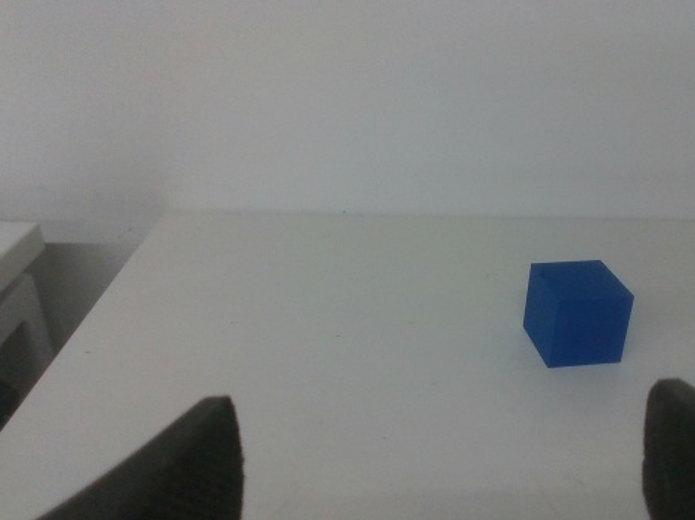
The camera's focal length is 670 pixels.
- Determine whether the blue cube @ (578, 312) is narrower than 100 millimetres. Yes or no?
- yes
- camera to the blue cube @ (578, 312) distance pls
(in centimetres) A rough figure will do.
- 42 centimetres
